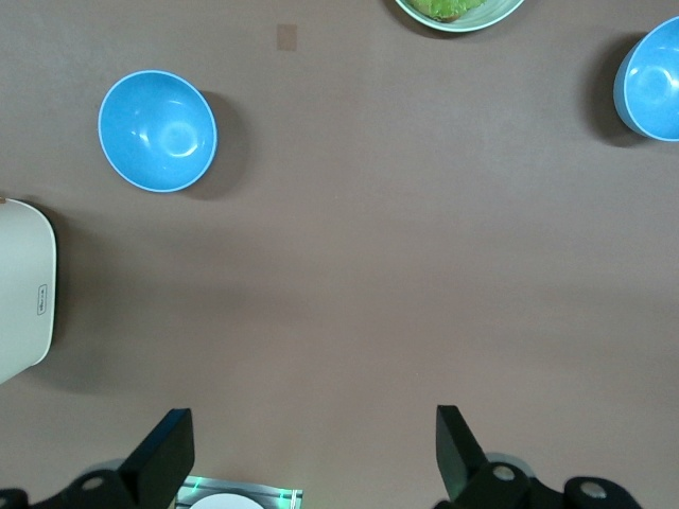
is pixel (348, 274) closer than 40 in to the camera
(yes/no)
yes
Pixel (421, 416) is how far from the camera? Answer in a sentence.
Pixel (421, 416) lies at roughly 61.3 cm from the camera.
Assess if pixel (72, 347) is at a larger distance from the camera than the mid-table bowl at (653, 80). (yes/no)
yes
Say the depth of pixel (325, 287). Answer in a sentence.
The camera sees pixel (325, 287) at a depth of 56.7 cm.
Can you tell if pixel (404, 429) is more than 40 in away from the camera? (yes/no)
no
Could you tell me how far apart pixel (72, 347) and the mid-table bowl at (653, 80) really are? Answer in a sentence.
distance from pixel (72, 347) to the mid-table bowl at (653, 80) is roughly 84.5 cm
